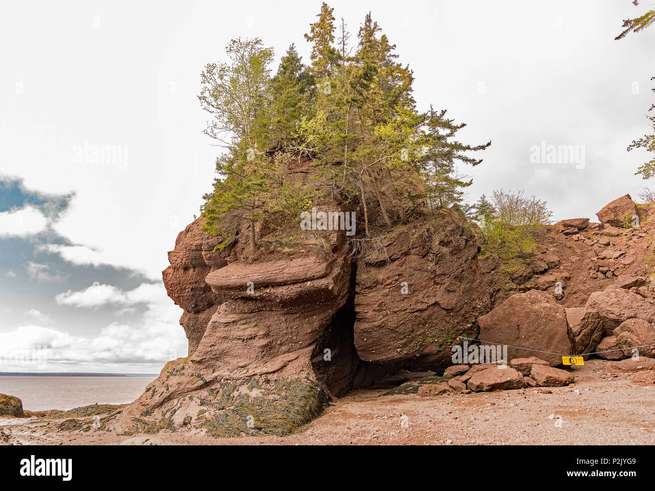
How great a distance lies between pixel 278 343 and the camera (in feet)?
51.1

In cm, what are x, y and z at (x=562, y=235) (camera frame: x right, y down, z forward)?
(2109, -88, 3120)

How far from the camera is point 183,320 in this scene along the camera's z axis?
910 inches

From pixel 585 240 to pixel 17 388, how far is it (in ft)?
320

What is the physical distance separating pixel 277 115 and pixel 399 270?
12136mm

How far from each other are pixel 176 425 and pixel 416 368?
12.7 metres

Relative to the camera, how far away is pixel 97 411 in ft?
61.4

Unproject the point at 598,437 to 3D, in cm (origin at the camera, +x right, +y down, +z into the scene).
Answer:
(496, 351, 635)

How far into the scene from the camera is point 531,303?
1494 cm

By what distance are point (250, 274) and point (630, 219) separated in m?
31.2

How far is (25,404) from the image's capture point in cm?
3938

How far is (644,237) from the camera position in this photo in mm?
26396

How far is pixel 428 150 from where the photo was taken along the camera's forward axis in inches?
854

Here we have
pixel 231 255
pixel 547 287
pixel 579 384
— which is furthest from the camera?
pixel 547 287

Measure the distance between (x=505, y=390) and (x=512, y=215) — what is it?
21384 millimetres

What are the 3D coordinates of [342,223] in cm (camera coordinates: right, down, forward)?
(74, -110, 1767)

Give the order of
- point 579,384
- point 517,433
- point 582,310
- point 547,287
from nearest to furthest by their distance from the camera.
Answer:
1. point 517,433
2. point 579,384
3. point 582,310
4. point 547,287

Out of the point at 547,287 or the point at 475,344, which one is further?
the point at 547,287

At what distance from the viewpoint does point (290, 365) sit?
14815mm

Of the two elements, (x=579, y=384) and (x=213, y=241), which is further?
(x=213, y=241)

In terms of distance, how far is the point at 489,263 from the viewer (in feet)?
78.6
